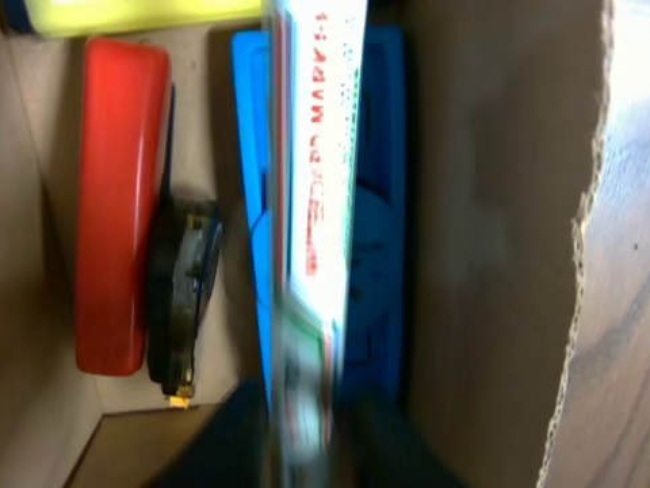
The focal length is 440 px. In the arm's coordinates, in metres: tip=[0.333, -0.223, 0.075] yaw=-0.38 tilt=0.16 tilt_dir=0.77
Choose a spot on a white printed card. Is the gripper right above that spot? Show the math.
White printed card: at (322, 149)
Spot straight below the gripper: (300, 400)
Gap right in the image: about 0.002 m
Gap up in the image: about 0.055 m
Image right, in the arm's axes = (cos(yaw), sin(yaw)) = (cos(-0.38), sin(-0.38)) = (0.929, -0.371)
Image up, in the arm's axes = (-sin(yaw), cos(yaw)) = (0.371, 0.929)
Move = gap right * image right + gap up * image up = 0.002 * (0.929, -0.371) + 0.055 * (0.371, 0.929) = (0.022, 0.050) m
Goal = tip + move = (0.333, -0.223) + (0.022, 0.050) = (0.355, -0.173) m
Distance to move = sqrt(0.022^2 + 0.050^2) = 0.055 m
Lined up (within 0.02 m)? 0.055 >= 0.02, so no
